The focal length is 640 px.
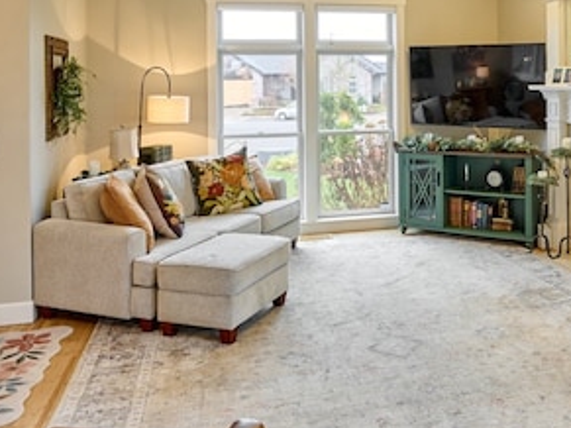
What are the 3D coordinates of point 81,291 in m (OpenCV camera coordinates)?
(-1.23, 0.46, 3.97)

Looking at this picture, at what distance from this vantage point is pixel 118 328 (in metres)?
3.97

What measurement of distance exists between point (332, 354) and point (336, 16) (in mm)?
3846

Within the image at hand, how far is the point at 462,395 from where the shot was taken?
3003mm

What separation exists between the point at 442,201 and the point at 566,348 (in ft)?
9.07

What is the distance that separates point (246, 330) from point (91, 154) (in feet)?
8.88

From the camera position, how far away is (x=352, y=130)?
644cm

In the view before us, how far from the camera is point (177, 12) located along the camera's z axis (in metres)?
5.79

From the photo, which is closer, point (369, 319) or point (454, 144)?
point (369, 319)

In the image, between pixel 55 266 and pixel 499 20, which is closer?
pixel 55 266

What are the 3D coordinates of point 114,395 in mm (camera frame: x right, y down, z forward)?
(-789, 832, 3088)

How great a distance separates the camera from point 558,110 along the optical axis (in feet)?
17.9

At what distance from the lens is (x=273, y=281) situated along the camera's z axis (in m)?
4.11

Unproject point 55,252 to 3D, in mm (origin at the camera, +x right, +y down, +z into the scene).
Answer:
(-1396, 222, 3981)

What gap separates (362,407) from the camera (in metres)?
2.92

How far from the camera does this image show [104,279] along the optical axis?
391 cm

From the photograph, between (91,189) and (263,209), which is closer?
(91,189)

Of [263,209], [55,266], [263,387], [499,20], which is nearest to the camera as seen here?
[263,387]

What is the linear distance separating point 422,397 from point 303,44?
4.03 metres

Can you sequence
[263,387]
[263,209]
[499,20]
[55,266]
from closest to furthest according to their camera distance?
[263,387] → [55,266] → [263,209] → [499,20]

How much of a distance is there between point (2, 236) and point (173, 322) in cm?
116

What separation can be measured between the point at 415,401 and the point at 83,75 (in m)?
3.95

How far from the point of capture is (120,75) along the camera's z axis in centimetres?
571
